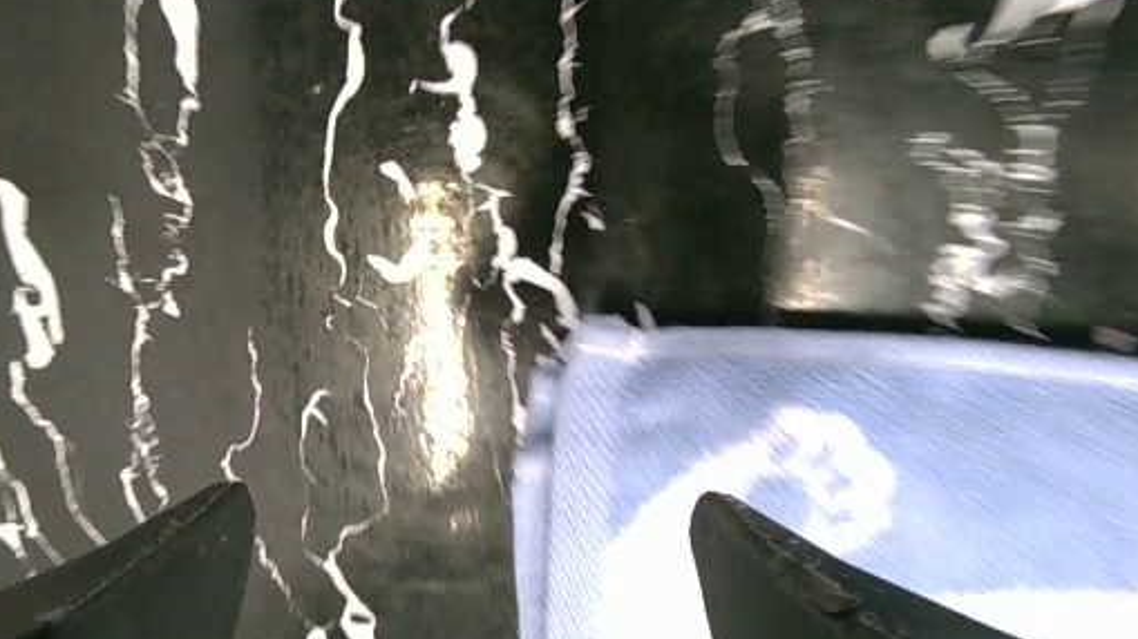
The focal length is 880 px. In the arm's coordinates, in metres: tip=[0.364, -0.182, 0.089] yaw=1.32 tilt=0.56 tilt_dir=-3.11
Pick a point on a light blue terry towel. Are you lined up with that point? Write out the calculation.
Light blue terry towel: pixel (1009, 481)
Going straight down, the gripper lands at: (528, 389)
Gap right in the image ≈ 0.109 m
Gap up in the image ≈ -0.008 m
Image right, in the arm's axes = (cos(yaw), sin(yaw)) = (cos(1.32), sin(1.32)) = (0.248, 0.969)
Image up, in the arm's axes = (-sin(yaw), cos(yaw)) = (-0.969, 0.248)
Move = gap right · image right + gap up · image up = 0.109 · (0.248, 0.969) + (-0.008) · (-0.969, 0.248) = (0.035, 0.104) m
Goal = tip + move = (0.364, -0.182) + (0.035, 0.104) = (0.399, -0.078) m
Length of the move = √(0.035² + 0.104²) = 0.110 m
Lined up (within 0.02 m)? 0.110 ≥ 0.02, so no
